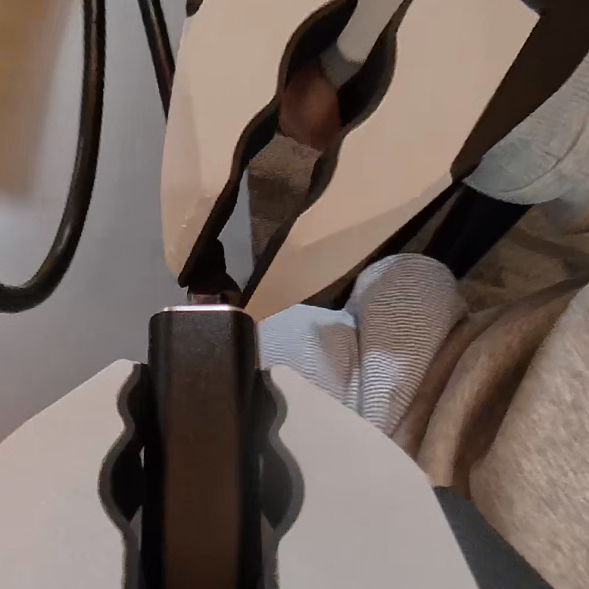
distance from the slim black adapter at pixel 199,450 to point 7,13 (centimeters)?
Around 25.2 cm, point to point.
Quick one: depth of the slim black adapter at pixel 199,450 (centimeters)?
The depth is 10.8 cm.
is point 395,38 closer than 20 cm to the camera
yep
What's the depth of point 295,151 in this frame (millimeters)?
The depth is 313 mm.
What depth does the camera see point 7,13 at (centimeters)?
Maybe 28.2 cm.
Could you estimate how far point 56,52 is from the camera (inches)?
I'd estimate 11.1 in.
